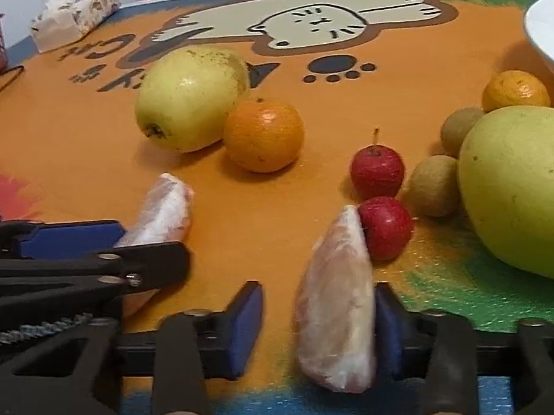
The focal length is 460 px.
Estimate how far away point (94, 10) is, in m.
0.582
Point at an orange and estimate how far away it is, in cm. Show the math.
Position in the image: (263, 132)
Edge pixels: (224, 129), (302, 142)
Size in the image = √((302 - 224)² + (142 - 129)²) = 79 px
Actual size ≈ 4.2 cm
Depth = focal length · actual size / size in the image = 460 · 4.2 / 79 = 24.5 cm
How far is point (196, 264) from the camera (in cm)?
20.4
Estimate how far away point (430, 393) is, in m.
0.065
